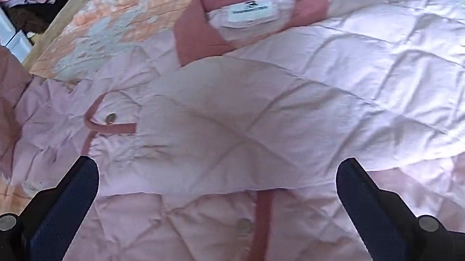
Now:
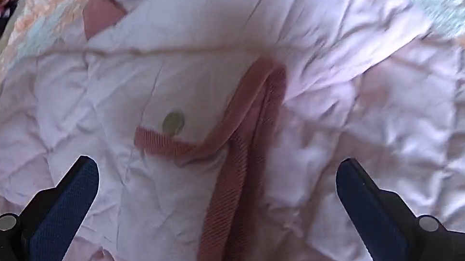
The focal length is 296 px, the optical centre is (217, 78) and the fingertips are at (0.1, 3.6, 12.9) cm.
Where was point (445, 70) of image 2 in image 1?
out of view
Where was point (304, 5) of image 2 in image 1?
[428, 88]
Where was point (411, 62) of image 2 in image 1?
out of view
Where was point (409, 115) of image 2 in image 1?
out of view
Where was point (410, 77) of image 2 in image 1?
out of view
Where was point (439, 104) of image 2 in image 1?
out of view
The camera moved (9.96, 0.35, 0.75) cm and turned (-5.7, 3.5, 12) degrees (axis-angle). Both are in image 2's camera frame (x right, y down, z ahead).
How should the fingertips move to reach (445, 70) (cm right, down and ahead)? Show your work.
In image 1: out of view, so can't triangulate
Estimated depth ≈ 14.8 cm
Right of the camera ≈ 14.6 cm
Down from the camera ≈ -0.5 cm
Offset = (right, down, depth) - fingertips = (14.6, -0.5, 14.8) - (0.1, 3.6, 12.9) = (14.5, -4.1, 1.9) cm
Between the fingers? no
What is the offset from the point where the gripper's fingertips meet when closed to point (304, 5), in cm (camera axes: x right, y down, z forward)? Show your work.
In image 1: (428, 88)
Lens distortion: too large to triangulate
Estimated depth ≈ 20.7 cm
Right of the camera ≈ 6.4 cm
Down from the camera ≈ -5.4 cm
Offset = (right, down, depth) - fingertips = (6.4, -5.4, 20.7) - (0.1, 3.6, 12.9) = (6.3, -9.0, 7.8) cm
Between the fingers? no
